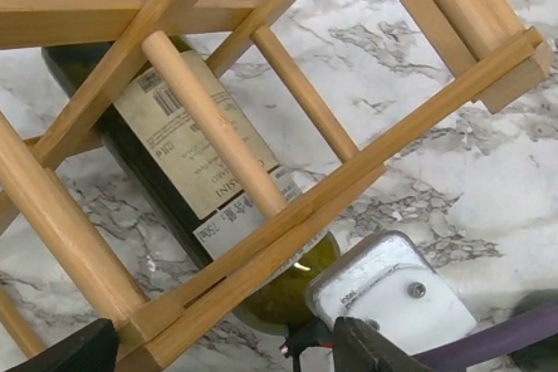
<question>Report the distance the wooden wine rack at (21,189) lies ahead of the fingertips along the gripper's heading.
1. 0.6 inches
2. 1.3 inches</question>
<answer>2</answer>
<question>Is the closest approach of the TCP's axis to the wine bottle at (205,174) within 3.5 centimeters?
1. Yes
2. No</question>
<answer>2</answer>
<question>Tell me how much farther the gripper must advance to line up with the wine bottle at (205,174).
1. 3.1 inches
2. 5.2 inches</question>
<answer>2</answer>
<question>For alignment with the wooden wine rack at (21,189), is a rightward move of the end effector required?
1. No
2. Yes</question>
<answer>1</answer>
